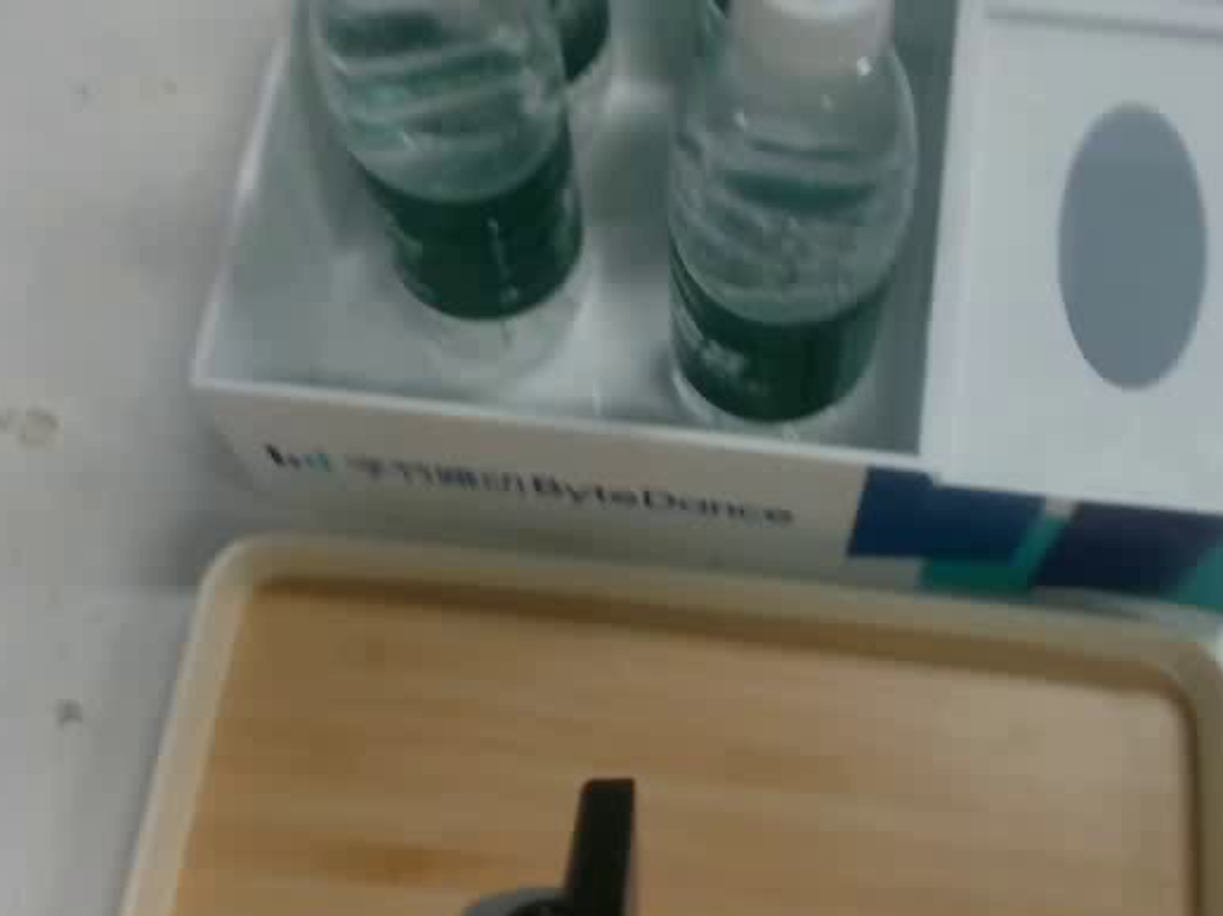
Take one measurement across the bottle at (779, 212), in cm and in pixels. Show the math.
Physical size ≈ 5.8 cm
Edge pixels: (669, 212), (912, 212)
Apparent size = 912 − 669 = 243 px
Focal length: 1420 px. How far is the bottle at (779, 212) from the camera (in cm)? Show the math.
Distance = focal length × physical size ÷ apparent size = 1420 × 5.8 ÷ 243 = 33.9 cm
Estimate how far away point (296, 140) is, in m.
0.420
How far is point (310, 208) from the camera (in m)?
0.439
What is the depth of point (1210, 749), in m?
0.417
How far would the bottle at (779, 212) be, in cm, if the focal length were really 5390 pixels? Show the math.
Distance = focal length × physical size ÷ apparent size = 5390 × 5.8 ÷ 243 = 128.7 cm
